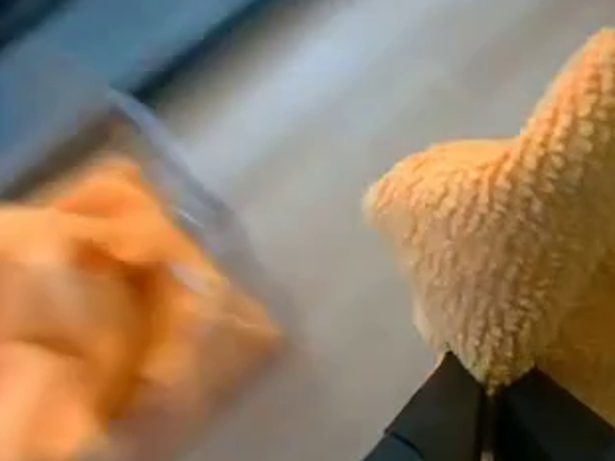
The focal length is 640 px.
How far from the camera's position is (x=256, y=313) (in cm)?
33.9

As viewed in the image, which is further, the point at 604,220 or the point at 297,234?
the point at 297,234

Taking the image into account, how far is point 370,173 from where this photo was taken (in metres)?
0.379

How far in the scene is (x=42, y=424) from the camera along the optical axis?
320 millimetres

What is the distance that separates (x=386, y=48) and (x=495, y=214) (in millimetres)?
341

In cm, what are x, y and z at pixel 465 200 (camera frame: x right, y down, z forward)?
(2.4, -0.5, 9.5)

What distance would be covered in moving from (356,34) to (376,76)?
36mm

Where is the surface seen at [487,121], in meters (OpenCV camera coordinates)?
(0.106, -0.064, 0.370)

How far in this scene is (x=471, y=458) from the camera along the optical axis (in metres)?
0.066

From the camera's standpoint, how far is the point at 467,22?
15.87 inches

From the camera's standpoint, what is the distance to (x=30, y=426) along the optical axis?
12.59 inches

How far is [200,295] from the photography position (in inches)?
12.64

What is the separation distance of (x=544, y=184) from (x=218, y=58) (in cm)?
38.5

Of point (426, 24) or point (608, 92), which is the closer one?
point (608, 92)

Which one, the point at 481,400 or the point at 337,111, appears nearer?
the point at 481,400

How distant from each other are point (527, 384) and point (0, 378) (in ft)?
1.002

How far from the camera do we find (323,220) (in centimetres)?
37.6
